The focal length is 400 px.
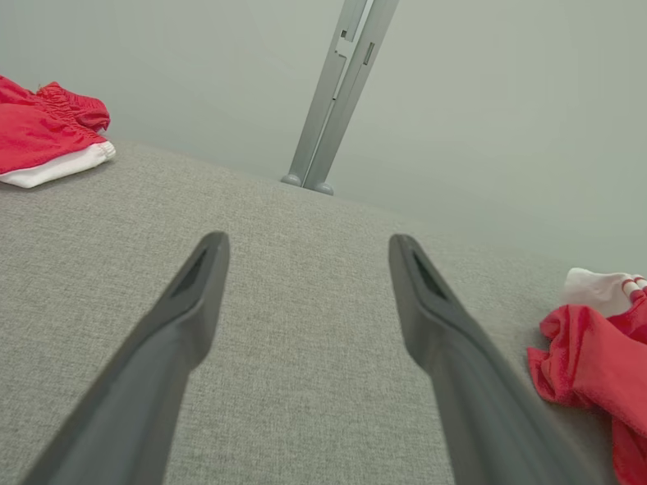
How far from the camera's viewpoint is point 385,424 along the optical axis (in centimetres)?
22.2

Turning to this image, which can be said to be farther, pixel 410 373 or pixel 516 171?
pixel 516 171

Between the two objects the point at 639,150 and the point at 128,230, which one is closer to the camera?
the point at 128,230

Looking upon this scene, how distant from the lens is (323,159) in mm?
737

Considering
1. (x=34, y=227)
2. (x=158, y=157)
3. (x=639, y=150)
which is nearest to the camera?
(x=34, y=227)

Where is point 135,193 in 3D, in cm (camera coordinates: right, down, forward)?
(-15.1, -4.0, 31.1)

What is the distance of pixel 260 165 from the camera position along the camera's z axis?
2.408 feet

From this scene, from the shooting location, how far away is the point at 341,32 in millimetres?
617

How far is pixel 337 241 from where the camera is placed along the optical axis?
35.6cm

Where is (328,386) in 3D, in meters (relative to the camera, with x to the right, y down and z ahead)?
(0.002, 0.081, 0.228)

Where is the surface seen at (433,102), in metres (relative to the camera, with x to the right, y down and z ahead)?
(0.189, -0.241, 0.689)

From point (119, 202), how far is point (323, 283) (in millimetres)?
167

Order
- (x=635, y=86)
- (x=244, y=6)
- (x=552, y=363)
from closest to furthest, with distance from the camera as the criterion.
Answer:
1. (x=552, y=363)
2. (x=244, y=6)
3. (x=635, y=86)

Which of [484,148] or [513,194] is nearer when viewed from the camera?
[484,148]

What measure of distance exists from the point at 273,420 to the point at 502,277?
295 mm

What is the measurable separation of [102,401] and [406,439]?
19.7 centimetres

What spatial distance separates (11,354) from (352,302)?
0.664ft

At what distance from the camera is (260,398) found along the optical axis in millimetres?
208

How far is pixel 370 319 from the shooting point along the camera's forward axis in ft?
0.930

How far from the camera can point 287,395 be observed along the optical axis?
8.48 inches

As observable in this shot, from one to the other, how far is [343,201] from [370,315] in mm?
177

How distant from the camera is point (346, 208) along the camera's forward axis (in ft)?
1.378

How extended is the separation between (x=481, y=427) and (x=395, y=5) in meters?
0.671
